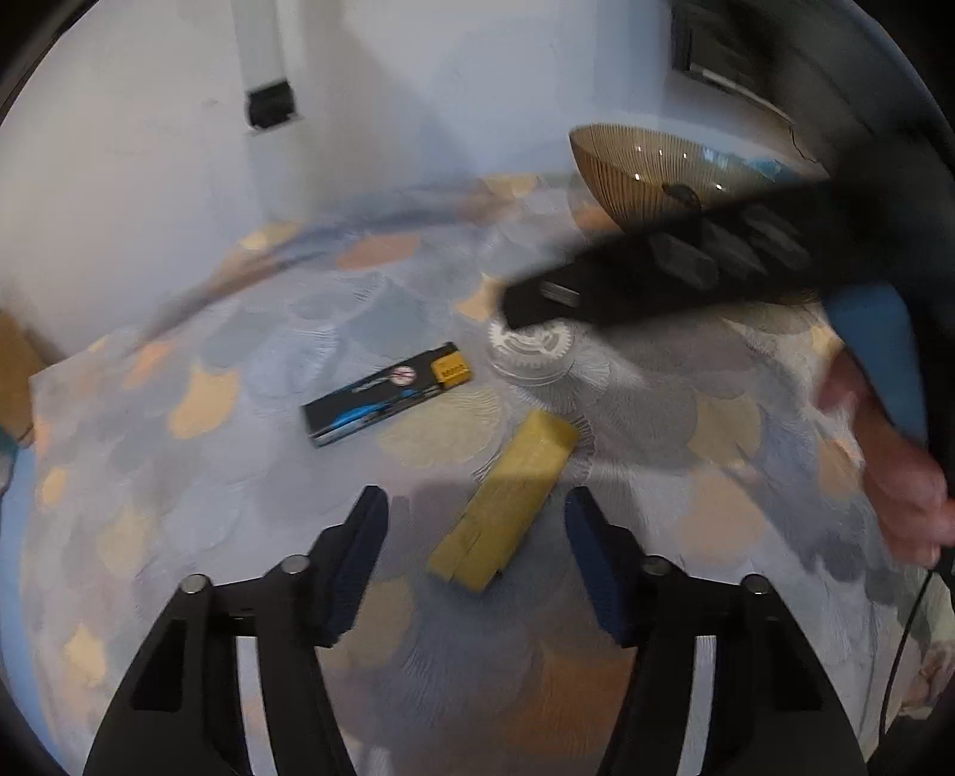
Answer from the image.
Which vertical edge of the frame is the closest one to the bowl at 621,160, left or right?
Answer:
Right.
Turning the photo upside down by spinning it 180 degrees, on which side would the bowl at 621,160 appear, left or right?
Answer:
Left.
